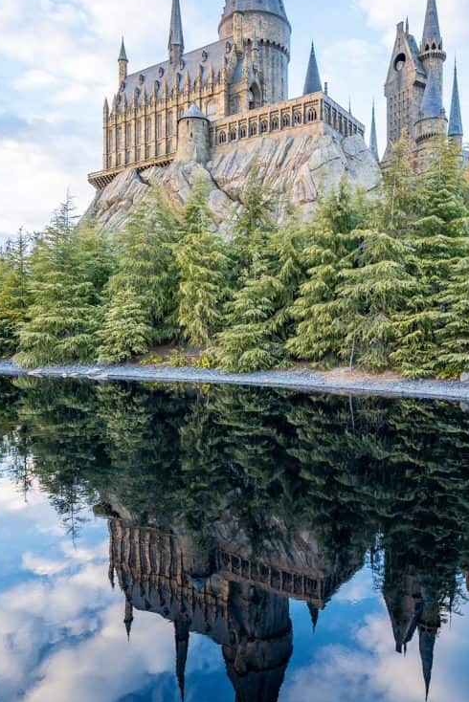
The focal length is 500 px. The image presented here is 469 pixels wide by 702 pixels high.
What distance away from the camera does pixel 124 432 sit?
343 inches

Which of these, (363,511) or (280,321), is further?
(280,321)

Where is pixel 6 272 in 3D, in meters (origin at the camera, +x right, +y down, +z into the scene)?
(-12.49, -4.35, 28.16)

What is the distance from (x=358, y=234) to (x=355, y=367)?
4358 mm

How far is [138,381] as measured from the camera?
17618 millimetres

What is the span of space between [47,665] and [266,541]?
188cm

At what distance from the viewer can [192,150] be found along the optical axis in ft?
155

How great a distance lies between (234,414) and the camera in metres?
10.5

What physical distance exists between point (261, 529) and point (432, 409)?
7172 millimetres

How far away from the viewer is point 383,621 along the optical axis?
3208 mm

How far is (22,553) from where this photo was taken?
451cm

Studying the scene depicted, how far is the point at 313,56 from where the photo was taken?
4824cm

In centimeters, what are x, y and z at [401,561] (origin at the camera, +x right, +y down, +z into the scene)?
(129, 163, 385)

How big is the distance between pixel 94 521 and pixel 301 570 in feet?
7.12

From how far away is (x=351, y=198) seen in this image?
57.9 ft

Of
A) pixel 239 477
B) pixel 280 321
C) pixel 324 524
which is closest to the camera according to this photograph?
pixel 324 524

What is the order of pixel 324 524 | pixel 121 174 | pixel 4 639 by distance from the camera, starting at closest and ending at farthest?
pixel 4 639
pixel 324 524
pixel 121 174

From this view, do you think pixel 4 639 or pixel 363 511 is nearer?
pixel 4 639

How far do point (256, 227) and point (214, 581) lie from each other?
18.2 m

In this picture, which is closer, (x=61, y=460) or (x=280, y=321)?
(x=61, y=460)

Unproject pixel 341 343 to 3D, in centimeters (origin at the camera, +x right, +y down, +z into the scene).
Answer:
(361, -25, 1677)

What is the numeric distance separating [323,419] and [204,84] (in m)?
50.8

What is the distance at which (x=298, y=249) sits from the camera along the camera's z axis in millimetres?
18634
